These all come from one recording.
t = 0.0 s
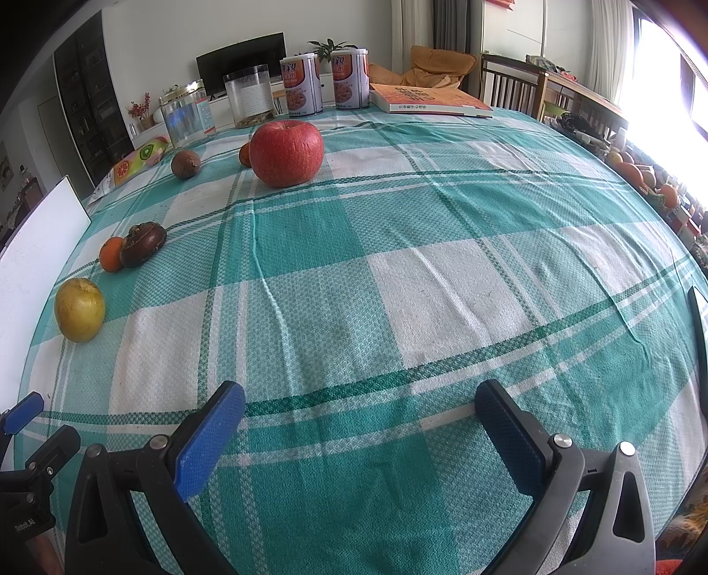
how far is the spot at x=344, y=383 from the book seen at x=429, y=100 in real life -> 47.6 cm
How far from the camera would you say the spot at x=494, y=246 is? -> 16.5 cm
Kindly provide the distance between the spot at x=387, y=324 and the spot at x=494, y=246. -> 9.7 cm
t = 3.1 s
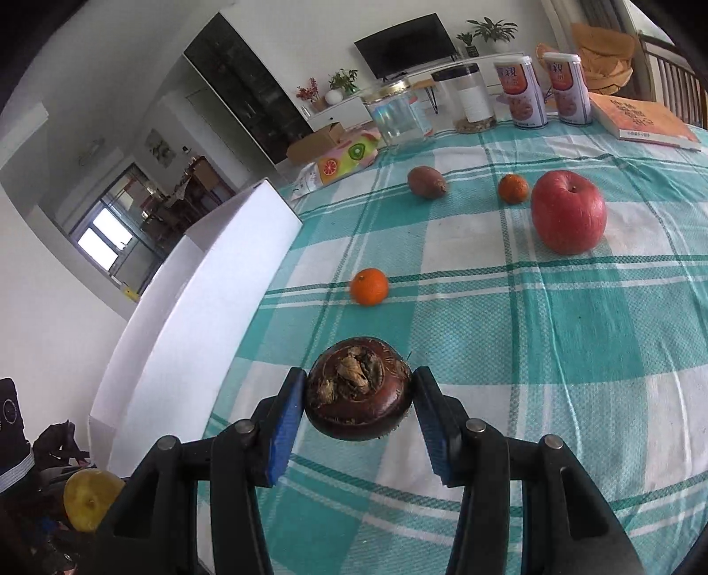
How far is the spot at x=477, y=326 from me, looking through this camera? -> 18.3 cm
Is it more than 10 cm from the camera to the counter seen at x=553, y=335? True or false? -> true
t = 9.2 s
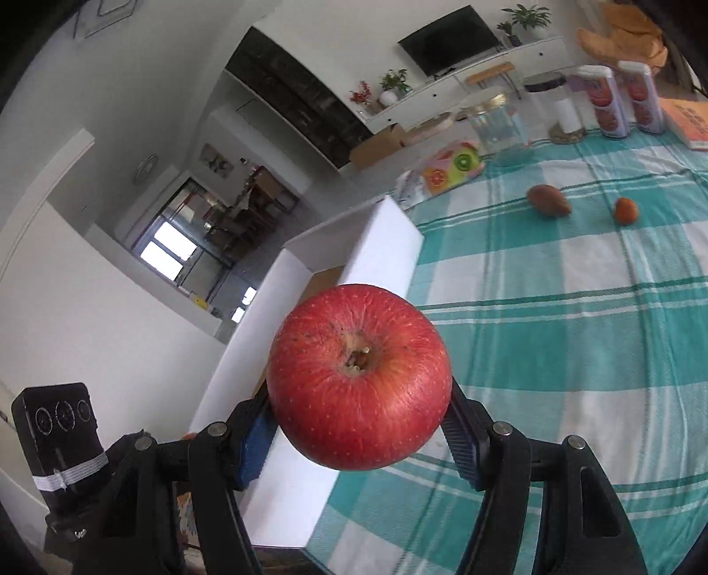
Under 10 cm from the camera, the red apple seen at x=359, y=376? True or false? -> true
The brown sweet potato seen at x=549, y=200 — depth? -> 25.3 cm
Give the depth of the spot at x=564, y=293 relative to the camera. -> 21.5 cm
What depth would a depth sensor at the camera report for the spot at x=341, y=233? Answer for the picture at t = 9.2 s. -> 46.7 cm
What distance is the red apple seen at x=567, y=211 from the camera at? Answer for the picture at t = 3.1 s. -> 14.2 cm
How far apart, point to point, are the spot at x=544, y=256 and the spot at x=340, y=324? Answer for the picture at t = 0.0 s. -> 15.0 cm
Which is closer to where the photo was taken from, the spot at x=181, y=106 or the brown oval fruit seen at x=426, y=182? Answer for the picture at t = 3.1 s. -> the brown oval fruit seen at x=426, y=182
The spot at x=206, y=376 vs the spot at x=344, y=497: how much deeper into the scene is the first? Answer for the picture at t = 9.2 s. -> 163.7 cm
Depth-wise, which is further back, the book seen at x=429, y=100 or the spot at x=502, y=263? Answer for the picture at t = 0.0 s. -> the book seen at x=429, y=100
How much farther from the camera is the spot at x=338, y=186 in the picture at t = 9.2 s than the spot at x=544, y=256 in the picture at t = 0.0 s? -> 290.4 cm
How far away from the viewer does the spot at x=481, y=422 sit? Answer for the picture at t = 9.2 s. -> 7.2 cm
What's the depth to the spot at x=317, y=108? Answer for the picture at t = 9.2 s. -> 257.0 cm
